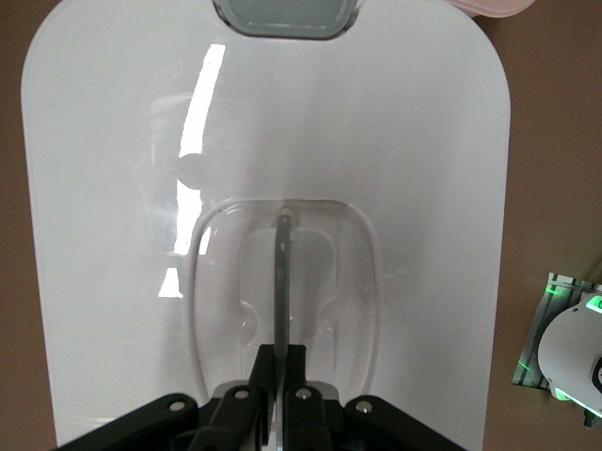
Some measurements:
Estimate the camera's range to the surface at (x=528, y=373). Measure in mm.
Depth: 604mm.

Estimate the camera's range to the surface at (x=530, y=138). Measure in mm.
Depth: 522mm.

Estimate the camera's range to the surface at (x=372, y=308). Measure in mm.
Depth: 192mm.

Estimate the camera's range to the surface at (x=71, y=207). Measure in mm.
Depth: 170mm.

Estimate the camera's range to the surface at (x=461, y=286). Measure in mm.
Depth: 192mm.

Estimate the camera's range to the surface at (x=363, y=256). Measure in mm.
Depth: 188mm.

